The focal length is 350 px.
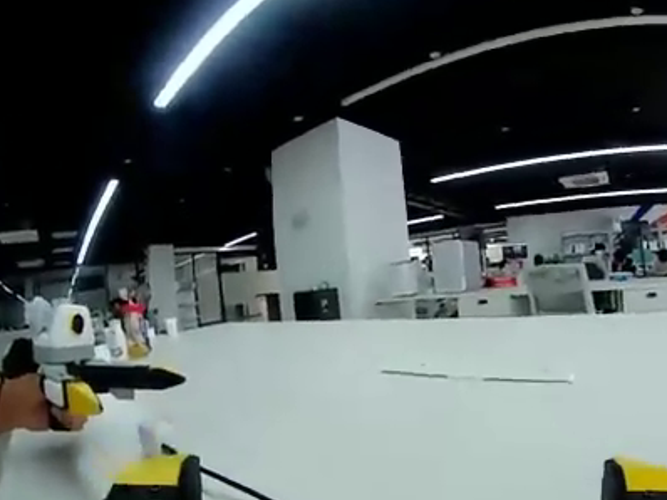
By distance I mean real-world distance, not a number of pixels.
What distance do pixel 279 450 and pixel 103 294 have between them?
22.701ft

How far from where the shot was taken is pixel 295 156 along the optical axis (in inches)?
147.89

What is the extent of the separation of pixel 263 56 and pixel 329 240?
5.919 ft

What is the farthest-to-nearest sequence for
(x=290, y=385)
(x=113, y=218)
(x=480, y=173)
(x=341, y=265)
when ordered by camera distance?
1. (x=113, y=218)
2. (x=480, y=173)
3. (x=341, y=265)
4. (x=290, y=385)

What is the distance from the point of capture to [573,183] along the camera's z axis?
438.7 centimetres

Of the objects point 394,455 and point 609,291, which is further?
point 609,291

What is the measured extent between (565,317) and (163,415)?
97.4cm

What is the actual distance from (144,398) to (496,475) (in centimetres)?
55.2

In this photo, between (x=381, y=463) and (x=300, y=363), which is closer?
(x=381, y=463)

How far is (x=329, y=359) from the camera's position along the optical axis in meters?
0.68

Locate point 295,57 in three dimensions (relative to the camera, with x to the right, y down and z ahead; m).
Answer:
(-0.370, -1.574, 2.594)

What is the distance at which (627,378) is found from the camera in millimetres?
295

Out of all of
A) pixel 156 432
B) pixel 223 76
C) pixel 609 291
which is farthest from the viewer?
pixel 223 76

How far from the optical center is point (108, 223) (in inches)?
216.14

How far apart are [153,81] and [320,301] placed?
250.6 cm

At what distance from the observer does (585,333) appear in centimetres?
57.9

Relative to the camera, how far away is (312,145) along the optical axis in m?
3.61

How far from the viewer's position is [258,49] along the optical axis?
95.79 inches

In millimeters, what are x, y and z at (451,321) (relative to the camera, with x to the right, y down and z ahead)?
(368, 220, 1048)

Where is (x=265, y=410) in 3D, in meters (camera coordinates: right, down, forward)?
(-0.093, 0.197, 0.412)

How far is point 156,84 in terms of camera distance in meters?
2.54

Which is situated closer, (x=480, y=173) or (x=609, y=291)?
(x=609, y=291)

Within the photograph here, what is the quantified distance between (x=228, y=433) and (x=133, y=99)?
3.32 m
